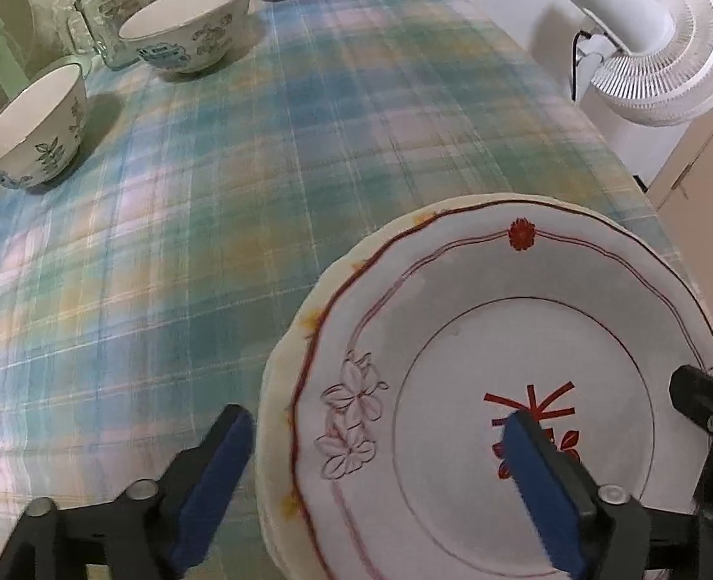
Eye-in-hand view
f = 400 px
(1) I'd like to know which is nearer the camera: the surface at x=249, y=215 or the surface at x=195, y=105.
Solution: The surface at x=249, y=215
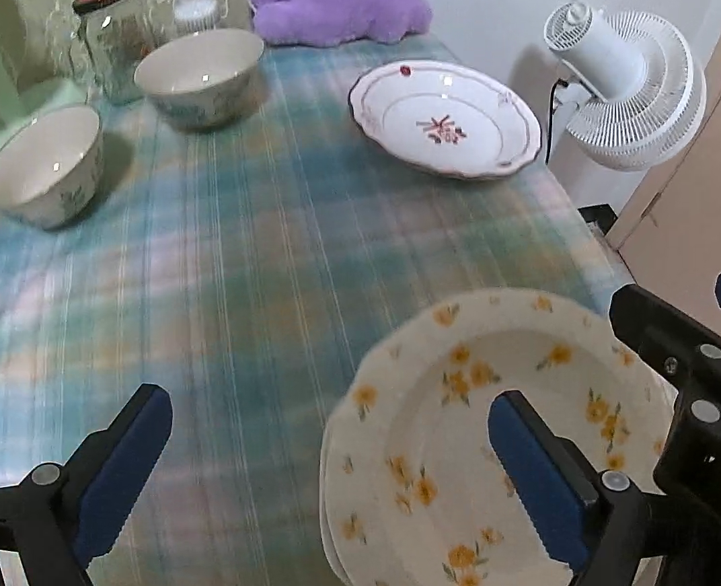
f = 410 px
(2) I'd like to know which is nearer the camera: the surface at x=409, y=73 or the surface at x=95, y=319.
Solution: The surface at x=95, y=319
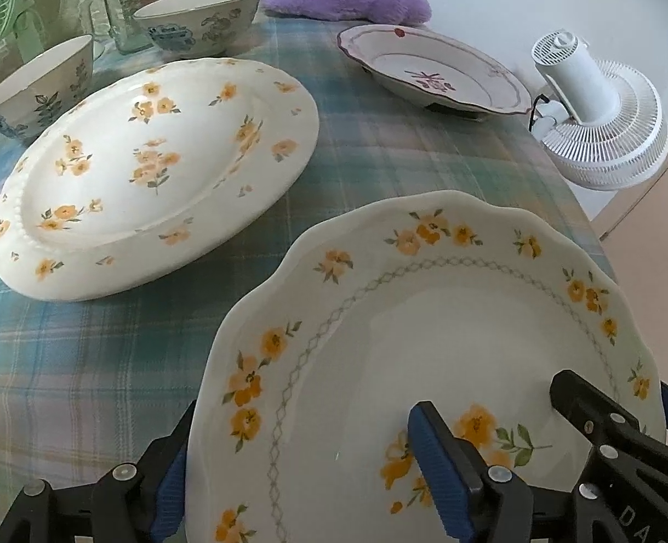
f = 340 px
(3) I'd like to know which is nearer the camera: the surface at x=28, y=317 or the surface at x=446, y=122.
Solution: The surface at x=28, y=317
